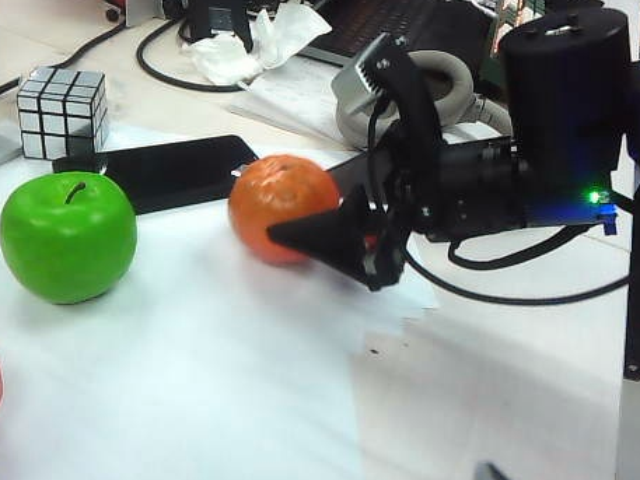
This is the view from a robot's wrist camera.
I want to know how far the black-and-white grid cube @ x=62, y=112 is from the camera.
~0.49m
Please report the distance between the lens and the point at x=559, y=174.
~0.35m
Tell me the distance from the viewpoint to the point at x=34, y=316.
~0.39m
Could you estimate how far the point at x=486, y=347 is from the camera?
~0.44m
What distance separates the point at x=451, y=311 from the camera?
~0.46m
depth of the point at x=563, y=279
~0.51m
